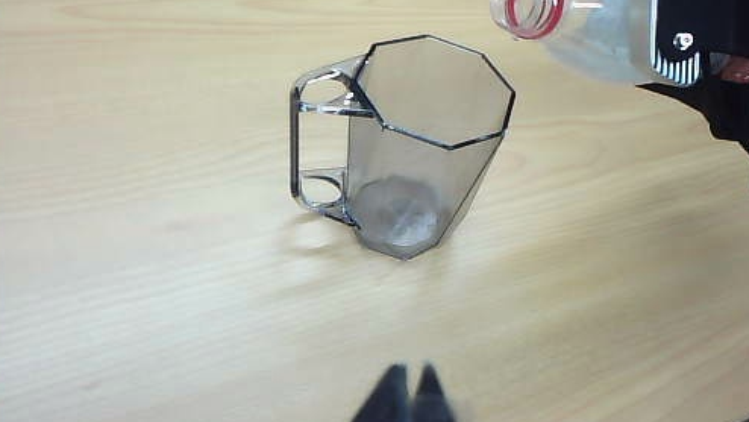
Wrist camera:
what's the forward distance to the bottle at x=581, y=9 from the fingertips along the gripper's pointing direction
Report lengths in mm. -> Around 229 mm forward.
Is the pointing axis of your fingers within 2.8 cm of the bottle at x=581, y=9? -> no
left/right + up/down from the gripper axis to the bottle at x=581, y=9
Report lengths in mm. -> It's 53 mm right and 28 mm down in the gripper's frame.
